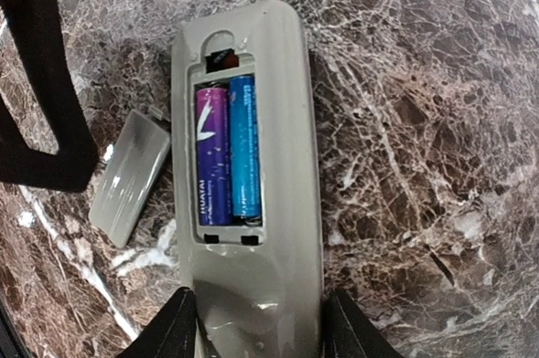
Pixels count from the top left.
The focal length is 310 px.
(1) what's the in-plane offset to the blue battery @ (242,86) from the tool tip's line
Report lengths in cm. Use signs: + is right and down.
Solution: [-0.6, -6.3]
(2) if the hand moves 5 cm straight ahead, does it still fall short of the blue battery @ (242,86)
(yes/no)
Solution: No.
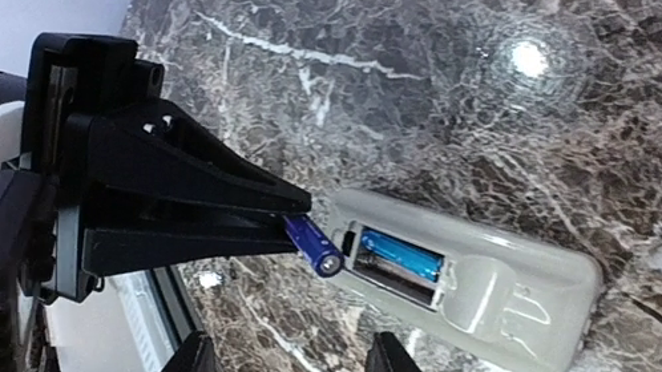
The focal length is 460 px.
(3) if the hand moves 6.4 cm straight ahead, does it still fall short of the purple-blue battery @ (319,250)
(yes/no)
Solution: No.
